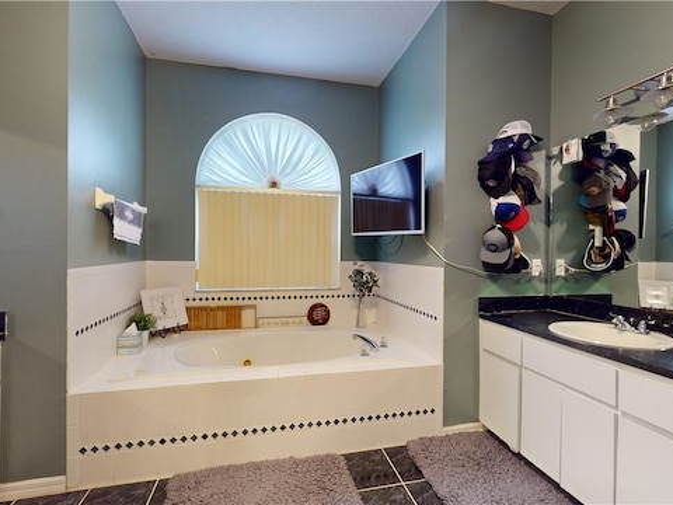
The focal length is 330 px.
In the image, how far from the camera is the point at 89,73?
5.86 feet

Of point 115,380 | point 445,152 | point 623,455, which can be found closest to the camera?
point 623,455

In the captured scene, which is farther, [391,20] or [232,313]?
[232,313]

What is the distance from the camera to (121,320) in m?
2.26

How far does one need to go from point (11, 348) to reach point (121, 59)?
74.1 inches

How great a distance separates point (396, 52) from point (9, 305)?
2967mm

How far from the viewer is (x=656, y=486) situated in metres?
1.20

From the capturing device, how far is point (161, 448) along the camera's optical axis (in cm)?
173

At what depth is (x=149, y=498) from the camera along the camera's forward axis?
1590 millimetres

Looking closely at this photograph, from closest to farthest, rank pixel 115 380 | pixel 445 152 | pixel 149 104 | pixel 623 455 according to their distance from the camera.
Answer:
1. pixel 623 455
2. pixel 115 380
3. pixel 445 152
4. pixel 149 104

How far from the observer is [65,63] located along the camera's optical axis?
159 centimetres

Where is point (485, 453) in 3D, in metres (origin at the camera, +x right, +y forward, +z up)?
(0.87, 1.91, -1.17)

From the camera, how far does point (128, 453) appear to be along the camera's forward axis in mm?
1688

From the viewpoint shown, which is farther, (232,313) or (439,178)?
(232,313)

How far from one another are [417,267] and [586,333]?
3.46ft

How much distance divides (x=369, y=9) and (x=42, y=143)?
2.04 meters

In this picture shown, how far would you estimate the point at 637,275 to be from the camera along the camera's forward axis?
180cm

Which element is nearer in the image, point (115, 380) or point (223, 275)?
point (115, 380)

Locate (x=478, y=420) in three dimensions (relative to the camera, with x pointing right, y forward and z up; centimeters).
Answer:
(95, 218, -111)

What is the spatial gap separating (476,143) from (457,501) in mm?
2018

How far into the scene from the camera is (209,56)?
8.95 feet

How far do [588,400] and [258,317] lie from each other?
238 cm

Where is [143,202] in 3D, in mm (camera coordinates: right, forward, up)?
(-1612, 2736, 415)
